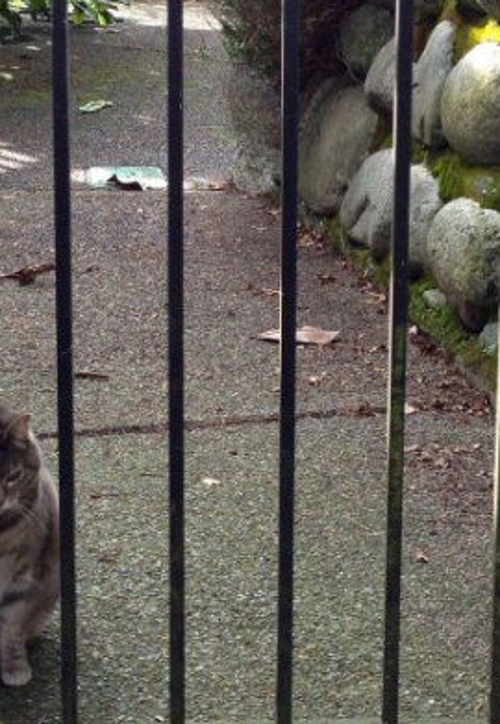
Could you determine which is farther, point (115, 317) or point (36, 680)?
point (115, 317)

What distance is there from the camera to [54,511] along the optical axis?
3281mm

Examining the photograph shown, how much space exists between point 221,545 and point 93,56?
8748 mm

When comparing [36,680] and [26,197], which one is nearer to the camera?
[36,680]

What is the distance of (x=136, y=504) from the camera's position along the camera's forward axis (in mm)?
4046

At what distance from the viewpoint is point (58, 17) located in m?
2.51

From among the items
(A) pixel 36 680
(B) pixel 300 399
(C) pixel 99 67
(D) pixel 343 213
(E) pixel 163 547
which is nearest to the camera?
(A) pixel 36 680

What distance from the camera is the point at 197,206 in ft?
24.5

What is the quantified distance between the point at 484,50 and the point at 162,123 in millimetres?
4462

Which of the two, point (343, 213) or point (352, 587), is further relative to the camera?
point (343, 213)

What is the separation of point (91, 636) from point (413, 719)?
2.60 ft

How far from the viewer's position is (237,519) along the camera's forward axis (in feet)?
12.9

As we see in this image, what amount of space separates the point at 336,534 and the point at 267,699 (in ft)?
2.89

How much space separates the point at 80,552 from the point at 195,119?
20.8 feet

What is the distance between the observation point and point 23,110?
9.79m

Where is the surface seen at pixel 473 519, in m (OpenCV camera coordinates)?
(0.58, 0.41, 4.07)

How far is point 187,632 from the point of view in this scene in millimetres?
3330

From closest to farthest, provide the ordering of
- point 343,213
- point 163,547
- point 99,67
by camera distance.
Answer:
point 163,547 < point 343,213 < point 99,67

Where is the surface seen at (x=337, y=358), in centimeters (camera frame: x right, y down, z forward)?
(30, -1, 532)

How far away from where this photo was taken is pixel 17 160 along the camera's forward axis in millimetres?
8447

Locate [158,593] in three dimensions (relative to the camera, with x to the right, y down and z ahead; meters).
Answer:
(-0.21, 0.52, 3.54)

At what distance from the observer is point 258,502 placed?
159 inches

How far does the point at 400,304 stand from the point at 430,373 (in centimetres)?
254
